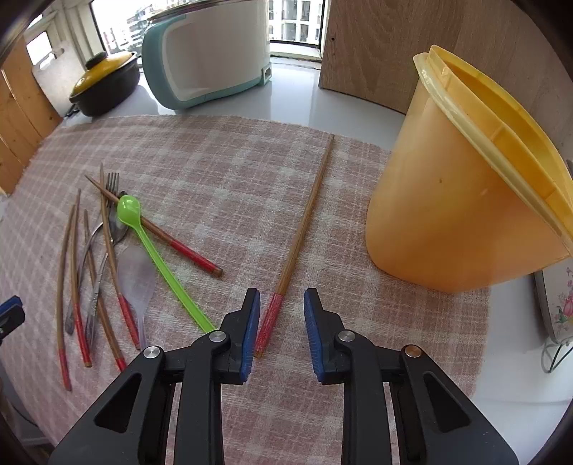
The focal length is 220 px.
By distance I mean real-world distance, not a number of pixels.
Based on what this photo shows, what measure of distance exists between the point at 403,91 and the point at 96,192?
42.6 cm

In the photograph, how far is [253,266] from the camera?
0.531 feet

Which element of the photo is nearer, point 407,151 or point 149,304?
point 407,151

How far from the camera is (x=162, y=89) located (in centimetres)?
18.1

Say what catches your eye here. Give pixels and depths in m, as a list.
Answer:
- checked cloth (221, 171): 0.196 m
- yellow bin (448, 214): 0.074 m
- lone chopstick (304, 221): 0.175 m

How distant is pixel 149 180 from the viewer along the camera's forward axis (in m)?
0.19

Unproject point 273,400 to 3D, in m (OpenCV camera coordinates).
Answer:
(-0.007, 0.113, 0.123)

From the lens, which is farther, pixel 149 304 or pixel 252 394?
pixel 149 304

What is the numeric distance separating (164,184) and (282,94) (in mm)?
197

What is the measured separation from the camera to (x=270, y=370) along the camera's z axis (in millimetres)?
132

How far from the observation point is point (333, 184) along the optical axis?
0.630ft

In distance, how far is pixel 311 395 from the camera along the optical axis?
0.408 ft

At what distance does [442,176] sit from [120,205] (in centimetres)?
22.9

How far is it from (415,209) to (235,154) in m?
0.17

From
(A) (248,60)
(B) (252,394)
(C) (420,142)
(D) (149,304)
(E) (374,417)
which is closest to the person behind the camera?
(E) (374,417)

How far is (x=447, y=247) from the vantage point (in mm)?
90

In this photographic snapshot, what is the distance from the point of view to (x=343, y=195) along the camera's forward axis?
188 millimetres

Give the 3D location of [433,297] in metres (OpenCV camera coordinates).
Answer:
(0.129, 0.050, 0.151)
